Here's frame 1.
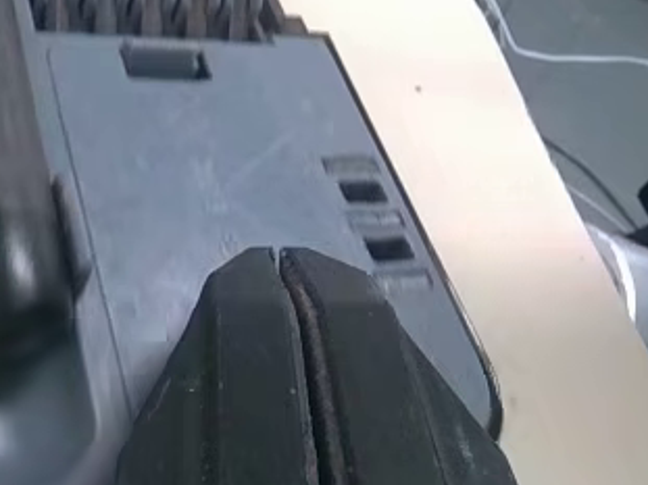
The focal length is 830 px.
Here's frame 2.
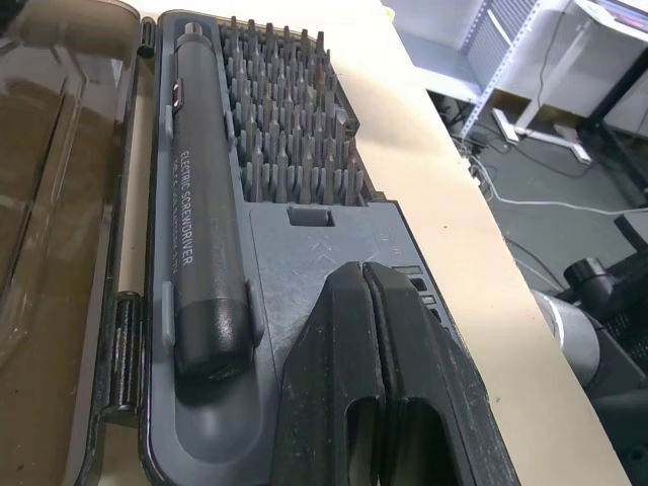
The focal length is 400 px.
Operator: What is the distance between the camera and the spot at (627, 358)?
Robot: 28.0 centimetres
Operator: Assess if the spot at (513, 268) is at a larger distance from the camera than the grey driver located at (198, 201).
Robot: Yes
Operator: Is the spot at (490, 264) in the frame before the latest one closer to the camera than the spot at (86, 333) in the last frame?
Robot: No
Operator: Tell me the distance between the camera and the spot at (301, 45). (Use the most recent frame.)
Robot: 20.1 centimetres
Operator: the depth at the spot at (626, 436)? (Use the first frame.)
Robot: 14.5 centimetres
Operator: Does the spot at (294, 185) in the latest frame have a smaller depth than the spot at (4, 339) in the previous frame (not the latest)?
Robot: No
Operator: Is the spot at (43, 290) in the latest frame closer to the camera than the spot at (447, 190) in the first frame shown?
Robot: Yes
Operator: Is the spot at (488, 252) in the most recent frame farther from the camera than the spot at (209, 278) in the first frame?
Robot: Yes
